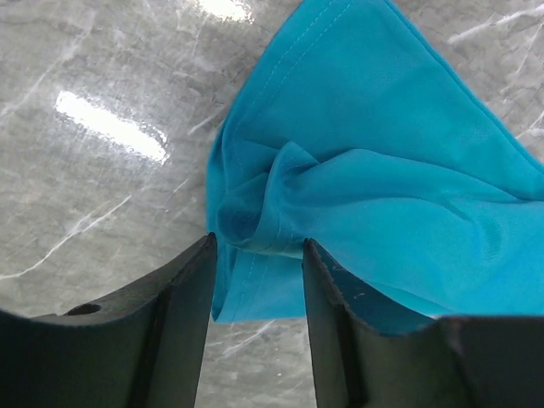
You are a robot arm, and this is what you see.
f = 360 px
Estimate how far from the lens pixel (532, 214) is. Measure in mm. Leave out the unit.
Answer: 224
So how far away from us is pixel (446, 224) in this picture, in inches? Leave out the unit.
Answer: 8.3
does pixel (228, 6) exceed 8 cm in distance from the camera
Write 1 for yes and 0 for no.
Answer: 1
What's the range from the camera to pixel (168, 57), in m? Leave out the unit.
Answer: 0.178
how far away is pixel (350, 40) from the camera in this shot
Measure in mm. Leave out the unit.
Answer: 181
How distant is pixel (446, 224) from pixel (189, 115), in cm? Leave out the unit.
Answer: 15.9
